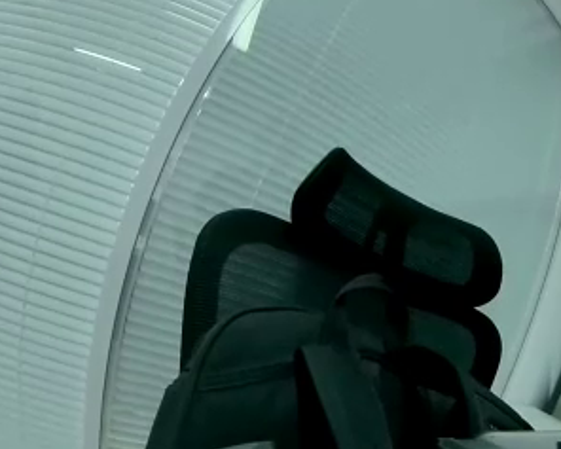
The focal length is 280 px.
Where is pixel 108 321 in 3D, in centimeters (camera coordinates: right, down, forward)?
(-30.0, 14.6, 46.0)

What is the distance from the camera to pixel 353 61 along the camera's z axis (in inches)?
22.92

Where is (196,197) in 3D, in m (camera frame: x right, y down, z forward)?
(-0.142, -0.047, 0.507)

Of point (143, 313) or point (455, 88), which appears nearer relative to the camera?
point (143, 313)

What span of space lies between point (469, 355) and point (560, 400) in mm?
1004

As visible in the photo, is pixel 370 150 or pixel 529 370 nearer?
pixel 370 150

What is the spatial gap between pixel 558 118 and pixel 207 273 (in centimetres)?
128.1

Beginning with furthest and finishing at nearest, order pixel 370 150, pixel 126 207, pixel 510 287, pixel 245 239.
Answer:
pixel 510 287 > pixel 370 150 > pixel 126 207 > pixel 245 239

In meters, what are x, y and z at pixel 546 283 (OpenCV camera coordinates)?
(0.940, 0.154, 0.729)

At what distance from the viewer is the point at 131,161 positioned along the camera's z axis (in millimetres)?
480

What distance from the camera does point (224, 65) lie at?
521 millimetres

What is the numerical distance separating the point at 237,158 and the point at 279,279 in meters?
0.248

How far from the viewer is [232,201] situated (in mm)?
521

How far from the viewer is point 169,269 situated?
1.622ft

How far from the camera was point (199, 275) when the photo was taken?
0.352m

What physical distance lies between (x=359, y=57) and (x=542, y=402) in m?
1.462

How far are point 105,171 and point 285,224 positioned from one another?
12.49 inches

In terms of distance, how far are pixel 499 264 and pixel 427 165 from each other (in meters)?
0.321

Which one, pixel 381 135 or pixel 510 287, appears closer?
pixel 381 135

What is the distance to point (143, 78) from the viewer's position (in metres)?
0.486

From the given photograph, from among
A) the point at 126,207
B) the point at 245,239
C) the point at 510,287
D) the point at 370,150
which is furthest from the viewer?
the point at 510,287

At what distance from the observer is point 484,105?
2.213ft

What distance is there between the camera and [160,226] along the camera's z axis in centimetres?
49.2
